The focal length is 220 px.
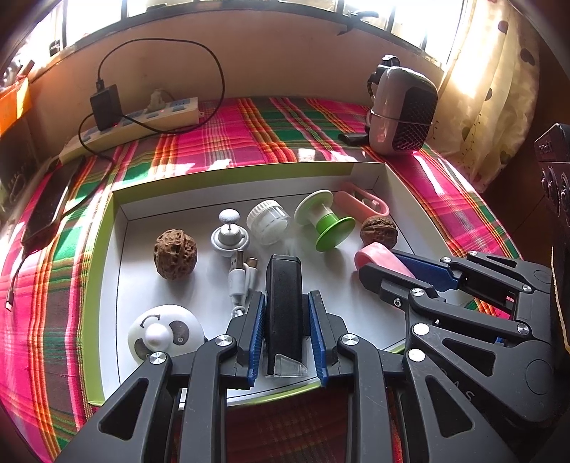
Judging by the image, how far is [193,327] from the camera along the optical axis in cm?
10.1

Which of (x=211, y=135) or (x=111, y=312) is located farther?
(x=211, y=135)

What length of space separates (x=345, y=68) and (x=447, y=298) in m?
0.482

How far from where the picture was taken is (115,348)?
9.5cm

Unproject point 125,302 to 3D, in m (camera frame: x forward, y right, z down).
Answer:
(0.114, -0.107, 0.041)

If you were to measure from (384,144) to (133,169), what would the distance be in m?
0.311

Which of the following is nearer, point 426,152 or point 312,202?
point 312,202

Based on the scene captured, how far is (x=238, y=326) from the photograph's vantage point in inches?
3.49

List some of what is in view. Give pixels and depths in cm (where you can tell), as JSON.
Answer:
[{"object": "white USB cable", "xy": [240, 281]}, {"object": "white round disc", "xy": [164, 333], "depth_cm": 9.0}, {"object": "phone", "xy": [50, 202]}, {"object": "charger", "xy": [105, 108]}, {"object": "white jar", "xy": [268, 221], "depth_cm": 14.0}, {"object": "green spool", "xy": [326, 220], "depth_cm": 14.4}]

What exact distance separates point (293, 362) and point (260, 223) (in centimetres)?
8.6

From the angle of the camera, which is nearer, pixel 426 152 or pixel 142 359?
pixel 142 359

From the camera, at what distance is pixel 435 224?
19.9cm

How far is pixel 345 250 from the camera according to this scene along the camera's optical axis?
16.2 centimetres

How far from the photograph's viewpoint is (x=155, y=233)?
0.150m

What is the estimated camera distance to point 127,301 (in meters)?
0.115

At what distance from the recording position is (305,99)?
0.387m

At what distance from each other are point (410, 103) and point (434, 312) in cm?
25.2

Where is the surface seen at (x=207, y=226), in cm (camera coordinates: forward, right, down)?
(15.9, -5.9, -1.1)
